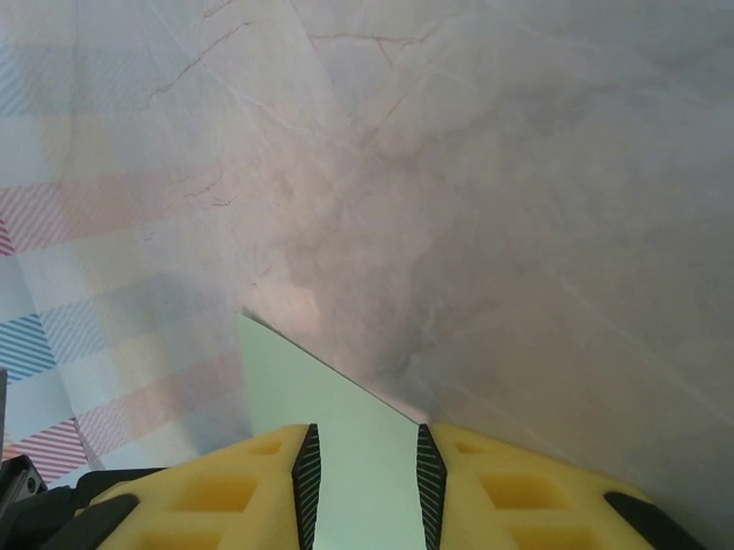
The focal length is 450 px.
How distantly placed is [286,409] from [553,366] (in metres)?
0.09

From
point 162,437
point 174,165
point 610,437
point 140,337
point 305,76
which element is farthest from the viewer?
point 162,437

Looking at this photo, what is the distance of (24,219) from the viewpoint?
41.5cm

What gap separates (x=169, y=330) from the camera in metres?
0.20

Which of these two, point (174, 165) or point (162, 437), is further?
point (162, 437)

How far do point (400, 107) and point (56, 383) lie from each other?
2.508 ft

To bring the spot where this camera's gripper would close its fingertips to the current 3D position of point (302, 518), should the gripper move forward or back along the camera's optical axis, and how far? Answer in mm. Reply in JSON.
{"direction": "back", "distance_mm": 17}

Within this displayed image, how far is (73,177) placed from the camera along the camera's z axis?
0.24 m

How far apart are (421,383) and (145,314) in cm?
17.4

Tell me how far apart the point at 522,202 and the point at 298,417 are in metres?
0.10

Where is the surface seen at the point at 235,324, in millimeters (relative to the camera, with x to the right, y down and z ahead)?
(-40, 15, 144)

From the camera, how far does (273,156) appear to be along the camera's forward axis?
0.333ft

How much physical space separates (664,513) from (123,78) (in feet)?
0.59

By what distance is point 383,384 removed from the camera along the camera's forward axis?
0.10 meters

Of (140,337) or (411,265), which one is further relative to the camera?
(140,337)

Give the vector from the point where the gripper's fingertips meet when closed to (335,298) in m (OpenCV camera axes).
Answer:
(-0.007, -0.030, 0.008)

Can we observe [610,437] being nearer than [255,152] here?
Yes

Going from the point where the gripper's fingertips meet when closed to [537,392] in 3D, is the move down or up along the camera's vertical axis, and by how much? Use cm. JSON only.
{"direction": "up", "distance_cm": 1.7}

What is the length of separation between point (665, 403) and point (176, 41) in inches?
5.20

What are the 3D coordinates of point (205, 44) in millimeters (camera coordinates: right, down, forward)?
(-38, -56, 108)

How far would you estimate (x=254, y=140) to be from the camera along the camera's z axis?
10.5 centimetres

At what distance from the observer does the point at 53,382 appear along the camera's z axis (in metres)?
0.65

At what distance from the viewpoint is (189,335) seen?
180 millimetres

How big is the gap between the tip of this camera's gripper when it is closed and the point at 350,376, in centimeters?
1.8

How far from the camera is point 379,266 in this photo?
88mm

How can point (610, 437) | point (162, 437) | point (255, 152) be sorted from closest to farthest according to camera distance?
point (610, 437)
point (255, 152)
point (162, 437)

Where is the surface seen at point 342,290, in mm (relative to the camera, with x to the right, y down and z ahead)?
(-4, 3, 99)
